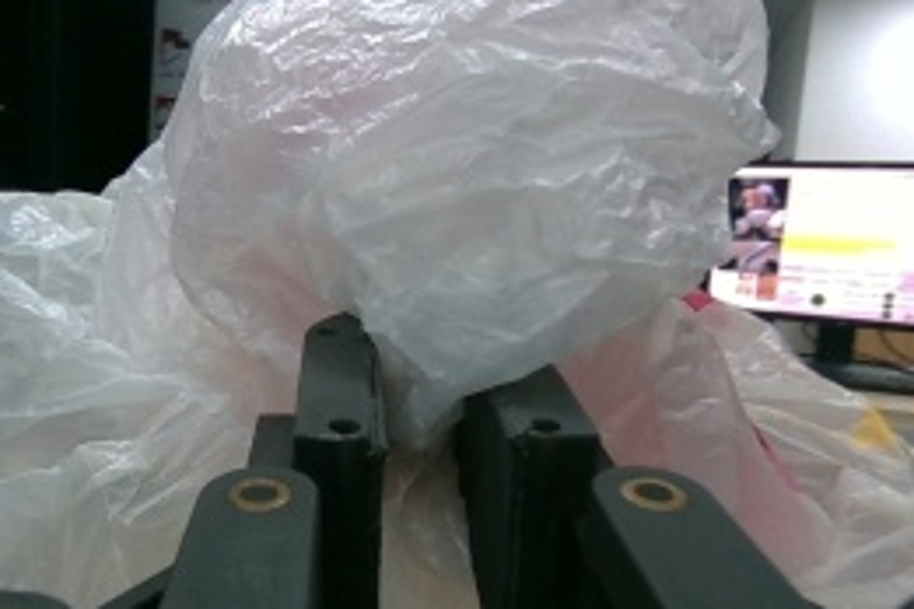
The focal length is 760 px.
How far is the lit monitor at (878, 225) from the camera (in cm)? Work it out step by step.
Physical size ≈ 33.3 cm
Edge pixels: (877, 328), (879, 167)
Size in pixels = √((879 - 877)² + (328 - 167)²) = 161 px
Distance from the camera = focal length × physical size / size in pixels = 760 × 33.3 / 161 = 157.2 cm
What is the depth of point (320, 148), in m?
0.124
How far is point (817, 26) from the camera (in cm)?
271.6
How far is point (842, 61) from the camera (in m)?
2.701
